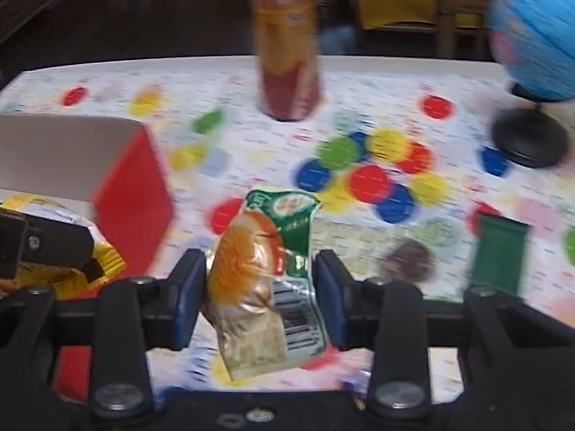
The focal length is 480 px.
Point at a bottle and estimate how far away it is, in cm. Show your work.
Position in the image: (280, 2)
Edge pixels: (254, 39), (315, 34)
Apparent size = √((315 - 254)² + (39 - 34)²) = 61 px
True size ≈ 6.5 cm
Depth = focal length · true size / apparent size = 480 · 6.5 / 61 = 51.1 cm
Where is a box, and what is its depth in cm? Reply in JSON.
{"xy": [7, 152], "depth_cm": 46.9}
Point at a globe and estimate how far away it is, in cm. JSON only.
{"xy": [554, 17], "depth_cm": 34.2}
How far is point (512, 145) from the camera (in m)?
0.461
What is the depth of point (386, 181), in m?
0.458
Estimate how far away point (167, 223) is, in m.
0.433
